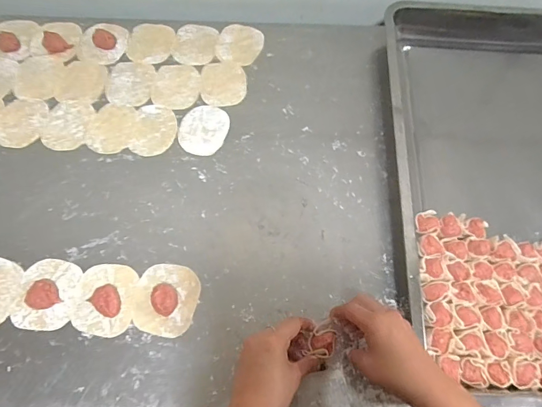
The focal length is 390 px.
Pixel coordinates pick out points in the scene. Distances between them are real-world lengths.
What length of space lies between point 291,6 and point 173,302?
54.9 centimetres

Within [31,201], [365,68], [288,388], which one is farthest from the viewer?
[365,68]

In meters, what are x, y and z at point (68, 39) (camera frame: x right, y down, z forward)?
(-0.336, -0.271, 0.643)

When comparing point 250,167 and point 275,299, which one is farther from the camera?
point 250,167

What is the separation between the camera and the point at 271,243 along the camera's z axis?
51.7 centimetres

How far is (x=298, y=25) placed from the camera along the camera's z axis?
67.8cm

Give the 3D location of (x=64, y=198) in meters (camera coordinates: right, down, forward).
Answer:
(-0.286, -0.007, 0.537)

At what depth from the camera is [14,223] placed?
1.703 ft

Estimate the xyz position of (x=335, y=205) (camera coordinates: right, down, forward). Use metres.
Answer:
(0.090, 0.003, 0.539)

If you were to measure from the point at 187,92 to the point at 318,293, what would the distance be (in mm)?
365

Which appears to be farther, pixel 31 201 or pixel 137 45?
pixel 137 45

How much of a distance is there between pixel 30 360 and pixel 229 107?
1.379ft

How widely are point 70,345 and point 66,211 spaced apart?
0.177 meters

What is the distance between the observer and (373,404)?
17.33 inches

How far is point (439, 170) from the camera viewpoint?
566 millimetres

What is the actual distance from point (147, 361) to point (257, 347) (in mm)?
146

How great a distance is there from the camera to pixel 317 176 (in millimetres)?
555

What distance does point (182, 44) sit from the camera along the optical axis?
2.132 feet

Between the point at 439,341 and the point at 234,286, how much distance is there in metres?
0.247

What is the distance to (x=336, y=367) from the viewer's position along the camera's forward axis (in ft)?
1.490

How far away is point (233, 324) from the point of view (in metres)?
0.471

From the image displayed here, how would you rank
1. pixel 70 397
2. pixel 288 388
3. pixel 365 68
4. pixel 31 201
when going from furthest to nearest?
pixel 365 68 > pixel 31 201 > pixel 70 397 > pixel 288 388

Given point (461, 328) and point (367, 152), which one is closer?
point (461, 328)
